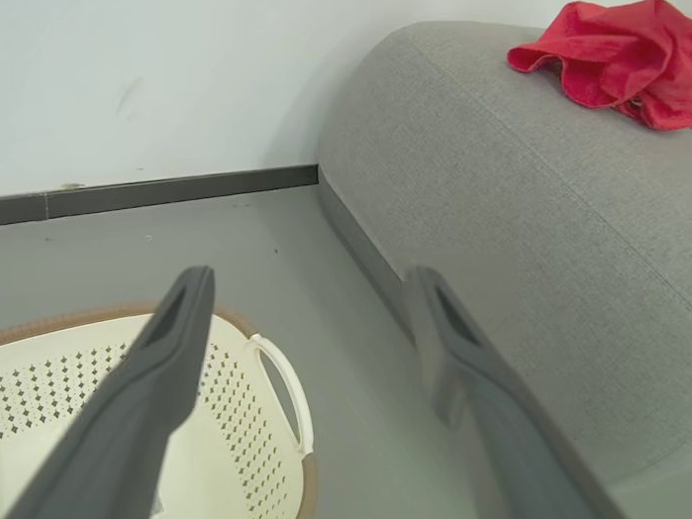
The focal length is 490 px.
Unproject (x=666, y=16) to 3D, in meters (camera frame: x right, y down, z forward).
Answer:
(0.290, -0.218, 0.427)

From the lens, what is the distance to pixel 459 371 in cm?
8.0

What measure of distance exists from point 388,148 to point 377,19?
19.3 centimetres

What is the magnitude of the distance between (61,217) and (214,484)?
39.2 cm

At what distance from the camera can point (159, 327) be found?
0.09 meters

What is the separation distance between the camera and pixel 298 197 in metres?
0.81

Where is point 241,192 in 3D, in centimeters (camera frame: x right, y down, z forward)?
(-16.7, -10.6, 76.9)

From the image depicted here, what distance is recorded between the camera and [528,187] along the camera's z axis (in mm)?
464

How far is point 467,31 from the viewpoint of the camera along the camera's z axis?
0.56m

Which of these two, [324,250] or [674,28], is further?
[324,250]

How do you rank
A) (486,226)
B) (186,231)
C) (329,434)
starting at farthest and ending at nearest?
(186,231) > (329,434) > (486,226)

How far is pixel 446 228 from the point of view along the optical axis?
53.1 centimetres

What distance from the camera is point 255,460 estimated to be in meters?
0.46

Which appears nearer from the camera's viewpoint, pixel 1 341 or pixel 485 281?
pixel 1 341

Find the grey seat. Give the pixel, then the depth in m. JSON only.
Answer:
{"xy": [579, 215], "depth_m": 0.438}

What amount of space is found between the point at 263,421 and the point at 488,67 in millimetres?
423

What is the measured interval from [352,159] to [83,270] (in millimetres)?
364

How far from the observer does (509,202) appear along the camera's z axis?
476 millimetres
